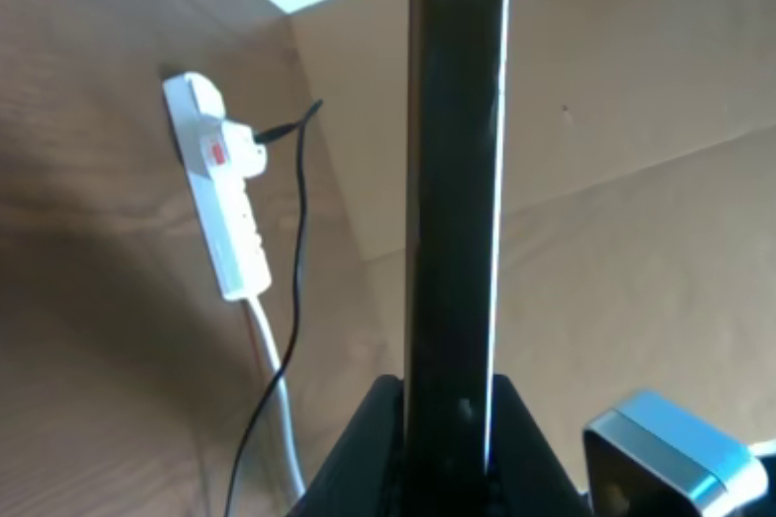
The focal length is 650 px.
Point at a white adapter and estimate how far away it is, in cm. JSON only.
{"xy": [224, 155], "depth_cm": 54.1}
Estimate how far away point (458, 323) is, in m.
0.07
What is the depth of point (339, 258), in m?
0.90
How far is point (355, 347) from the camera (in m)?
0.83
